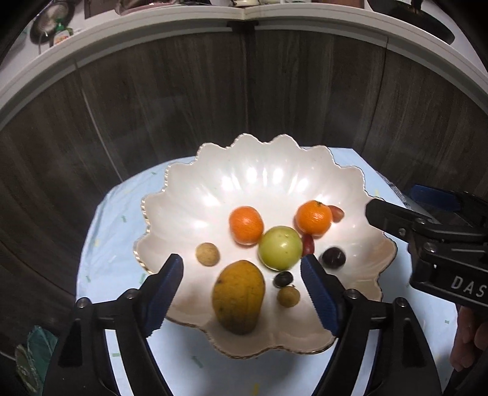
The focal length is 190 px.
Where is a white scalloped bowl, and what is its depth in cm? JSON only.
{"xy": [275, 176], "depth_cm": 27.9}
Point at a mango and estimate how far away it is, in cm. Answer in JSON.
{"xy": [238, 293], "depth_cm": 14.7}
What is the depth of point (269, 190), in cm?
27.8
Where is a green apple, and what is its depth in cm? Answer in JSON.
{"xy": [280, 248], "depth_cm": 17.7}
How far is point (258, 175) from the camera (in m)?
0.280
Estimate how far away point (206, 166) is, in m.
0.259
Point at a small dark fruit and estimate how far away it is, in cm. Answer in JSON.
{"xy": [332, 259], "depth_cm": 17.8}
